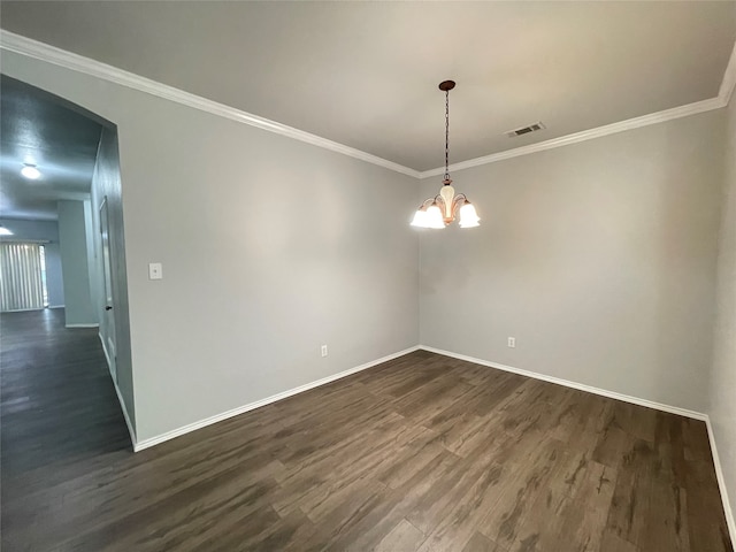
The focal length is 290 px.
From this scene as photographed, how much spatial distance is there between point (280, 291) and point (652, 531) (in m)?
3.06

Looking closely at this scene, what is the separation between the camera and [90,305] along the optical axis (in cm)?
669

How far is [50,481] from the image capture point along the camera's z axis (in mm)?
1920

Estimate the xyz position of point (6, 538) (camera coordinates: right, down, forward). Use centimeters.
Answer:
(-187, 136, 151)

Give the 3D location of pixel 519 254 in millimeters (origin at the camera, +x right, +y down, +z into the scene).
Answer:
(1857, -261, 3590)

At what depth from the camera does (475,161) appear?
3.89m

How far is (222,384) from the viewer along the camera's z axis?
2639 mm

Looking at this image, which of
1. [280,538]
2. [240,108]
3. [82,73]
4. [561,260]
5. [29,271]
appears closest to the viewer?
[280,538]

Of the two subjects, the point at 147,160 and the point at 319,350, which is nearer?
the point at 147,160

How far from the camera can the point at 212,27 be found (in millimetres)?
1641

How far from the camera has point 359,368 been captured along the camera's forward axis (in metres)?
3.82

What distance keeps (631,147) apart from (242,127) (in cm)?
371

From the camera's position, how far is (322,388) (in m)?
3.31

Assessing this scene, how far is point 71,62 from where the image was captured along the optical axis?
6.17 feet

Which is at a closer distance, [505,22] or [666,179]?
[505,22]

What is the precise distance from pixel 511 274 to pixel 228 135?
3.45 meters

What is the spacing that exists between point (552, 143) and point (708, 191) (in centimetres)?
137

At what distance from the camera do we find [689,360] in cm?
263

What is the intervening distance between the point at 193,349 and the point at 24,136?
3.04 m

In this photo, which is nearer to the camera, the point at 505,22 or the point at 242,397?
the point at 505,22

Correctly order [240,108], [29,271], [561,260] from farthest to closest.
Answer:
[29,271], [561,260], [240,108]

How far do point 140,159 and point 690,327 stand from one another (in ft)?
15.7

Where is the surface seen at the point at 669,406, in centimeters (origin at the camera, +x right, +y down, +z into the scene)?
(282, 122, 273)
